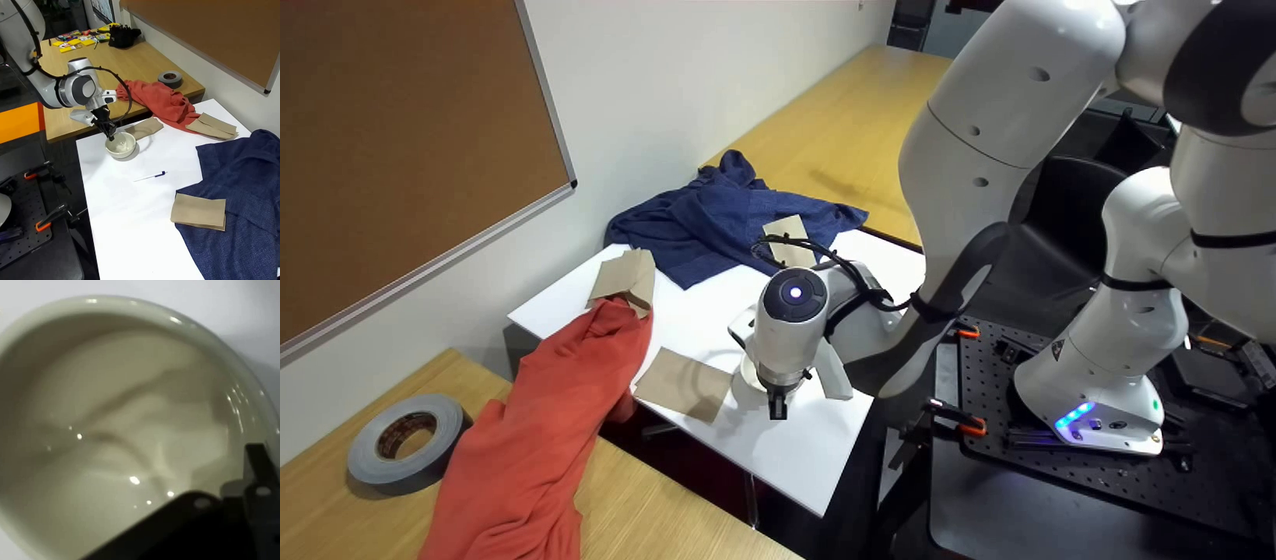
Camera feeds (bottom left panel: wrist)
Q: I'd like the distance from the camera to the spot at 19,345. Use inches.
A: 6.7 in
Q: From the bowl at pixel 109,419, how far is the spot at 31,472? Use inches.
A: 1.7 in
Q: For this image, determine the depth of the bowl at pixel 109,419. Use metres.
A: 0.210 m
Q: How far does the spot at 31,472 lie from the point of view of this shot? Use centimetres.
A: 20.7 cm
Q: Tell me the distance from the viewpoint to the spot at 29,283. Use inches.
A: 8.9 in
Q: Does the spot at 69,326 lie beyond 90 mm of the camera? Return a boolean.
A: true
